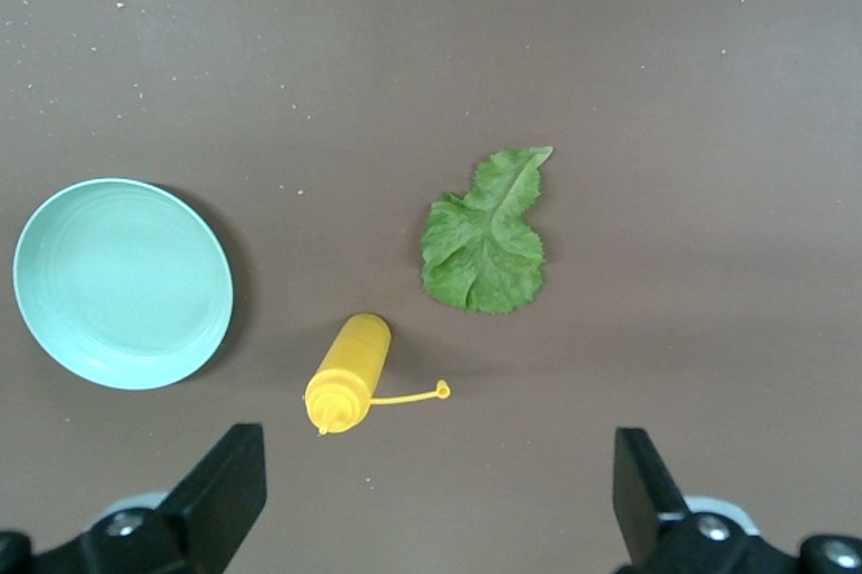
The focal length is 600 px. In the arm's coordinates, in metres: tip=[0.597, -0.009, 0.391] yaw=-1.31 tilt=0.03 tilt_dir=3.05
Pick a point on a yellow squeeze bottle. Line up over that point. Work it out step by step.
Yellow squeeze bottle: pixel (338, 392)
Where the gripper would land: (473, 230)
Gap right in the image ~ -0.095 m
Gap up in the image ~ -0.096 m
Image right, in the arm's axes = (cos(yaw), sin(yaw)) = (cos(-1.31), sin(-1.31)) = (0.258, -0.966)
Image up, in the arm's axes = (-sin(yaw), cos(yaw)) = (0.966, 0.258)
Move = gap right * image right + gap up * image up = -0.095 * (0.258, -0.966) + (-0.096) * (0.966, 0.258) = (-0.117, 0.067) m
Target = tip + move = (0.597, -0.009) + (-0.117, 0.067) = (0.480, 0.058) m
Distance to move = sqrt((-0.117)**2 + 0.067**2) = 0.135 m
Already lined up (within 0.02 m)? 0.135 >= 0.02, so no
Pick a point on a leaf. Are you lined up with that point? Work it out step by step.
Leaf: pixel (483, 253)
Where the gripper would land: (473, 230)
Gap right in the image ~ 0.008 m
Gap up in the image ~ -0.023 m
Image right, in the arm's axes = (cos(yaw), sin(yaw)) = (cos(-1.31), sin(-1.31)) = (0.258, -0.966)
Image up, in the arm's axes = (-sin(yaw), cos(yaw)) = (0.966, 0.258)
Move = gap right * image right + gap up * image up = 0.008 * (0.258, -0.966) + (-0.023) * (0.966, 0.258) = (-0.020, -0.014) m
Target = tip + move = (0.597, -0.009) + (-0.020, -0.014) = (0.577, -0.023) m
Distance to move = sqrt((-0.020)**2 + (-0.014)**2) = 0.024 m
Lined up (within 0.02 m)? 0.024 >= 0.02, so no
